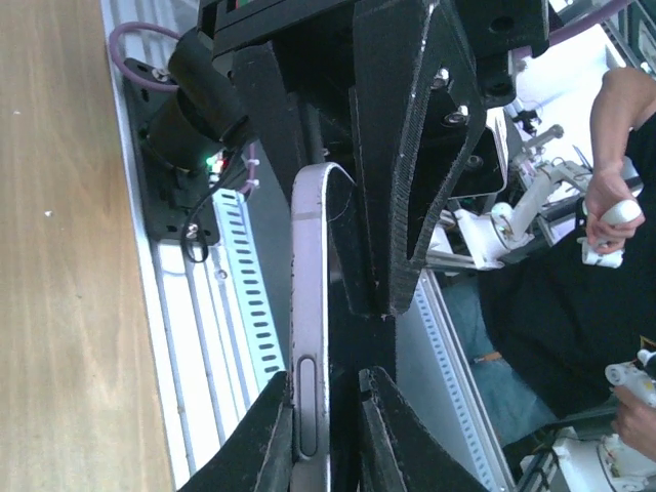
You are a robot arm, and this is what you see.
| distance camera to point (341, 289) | 8.5cm |
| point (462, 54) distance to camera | 10.5cm |
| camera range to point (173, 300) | 33.3cm |
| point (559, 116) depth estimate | 336.3cm |
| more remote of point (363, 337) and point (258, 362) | point (258, 362) |
